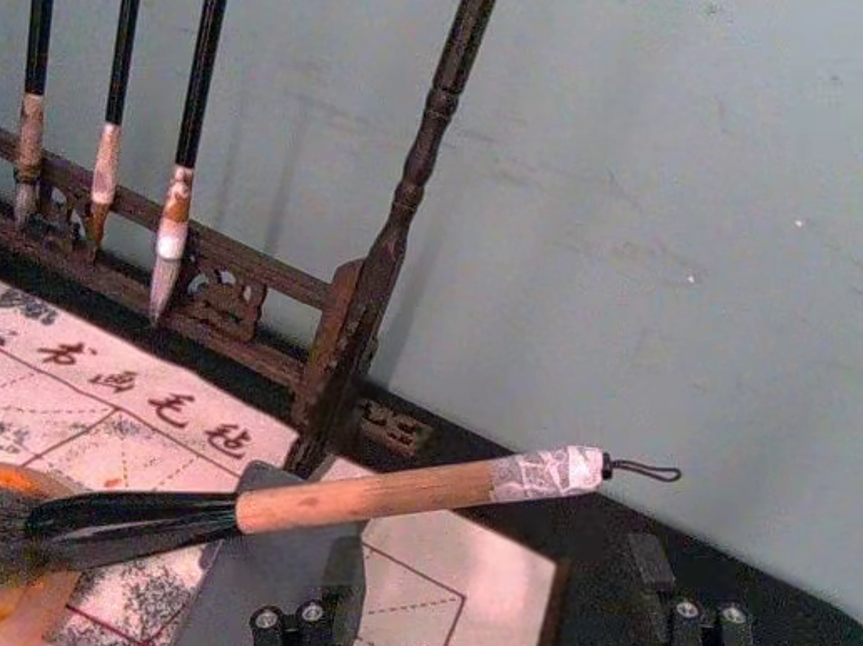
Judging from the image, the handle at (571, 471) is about 11.6cm long.
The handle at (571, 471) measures 1.3cm across.
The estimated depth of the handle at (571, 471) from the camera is 19.1cm.
